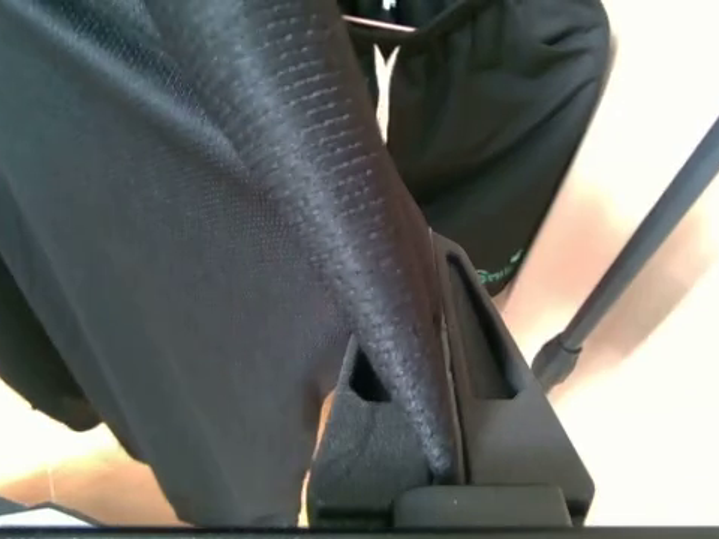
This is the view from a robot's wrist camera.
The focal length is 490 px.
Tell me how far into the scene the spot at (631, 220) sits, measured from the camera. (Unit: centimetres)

Roughly 53 cm.

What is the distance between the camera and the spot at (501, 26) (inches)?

Roughly 18 in.

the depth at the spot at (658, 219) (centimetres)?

Roughly 30 cm.

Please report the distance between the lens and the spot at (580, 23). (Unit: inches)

Roughly 18 in.

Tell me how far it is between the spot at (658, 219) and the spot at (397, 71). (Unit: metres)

Roughly 0.27 m.

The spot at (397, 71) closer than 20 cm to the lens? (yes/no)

No.

